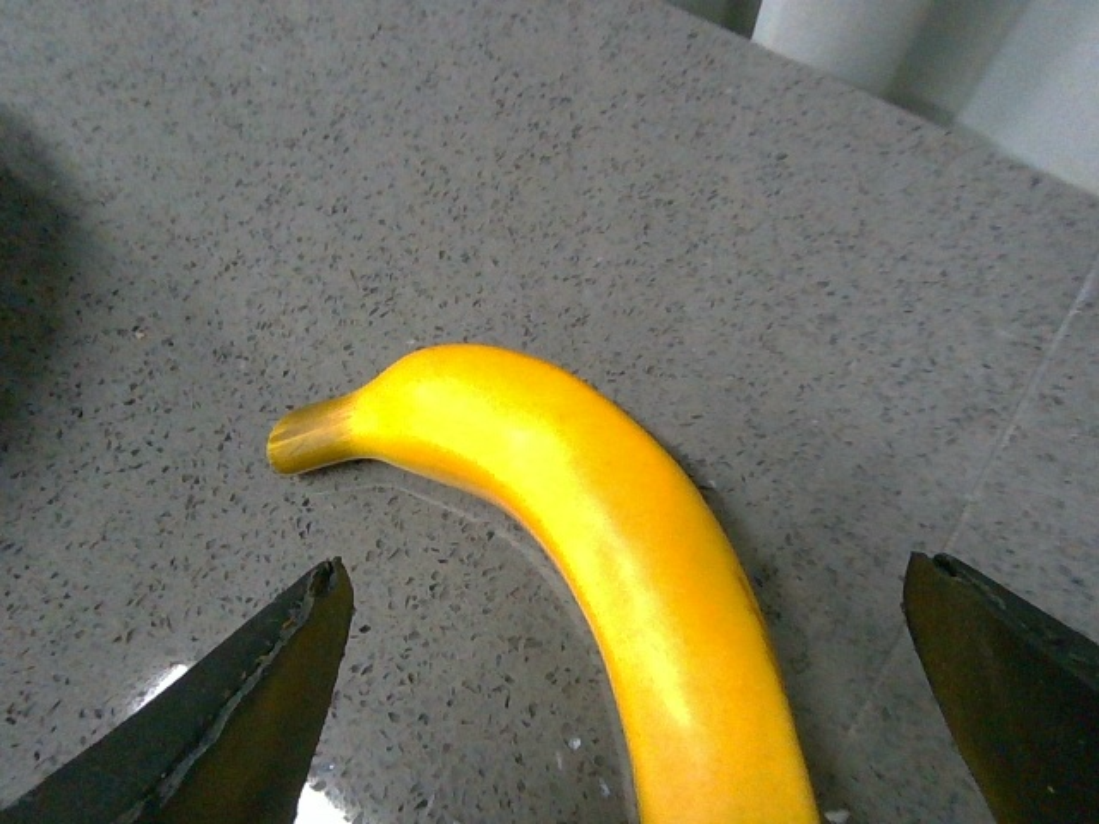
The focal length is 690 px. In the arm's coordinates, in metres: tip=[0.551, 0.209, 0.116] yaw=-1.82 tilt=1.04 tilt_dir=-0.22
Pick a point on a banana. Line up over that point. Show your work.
Banana: pixel (490, 421)
Going straight down, the gripper lands at: (597, 636)
Offset right in the picture: about -0.023 m
Offset up in the picture: about 0.047 m
Picture right, in the arm's axes = (cos(yaw), sin(yaw)) = (cos(-1.82), sin(-1.82)) = (-0.247, -0.969)
Picture up, in the arm's axes = (-sin(yaw), cos(yaw)) = (0.969, -0.247)
Move = offset right * picture right + offset up * picture up = -0.023 * (-0.247, -0.969) + 0.047 * (0.969, -0.247) = (0.051, 0.011) m
New position = tip + move = (0.551, 0.209) + (0.051, 0.011) = (0.602, 0.220) m
Distance to move = sqrt(0.051^2 + 0.011^2) = 0.052 m
Lined up before moving (within 0.02 m)? 0.052 >= 0.02, so no
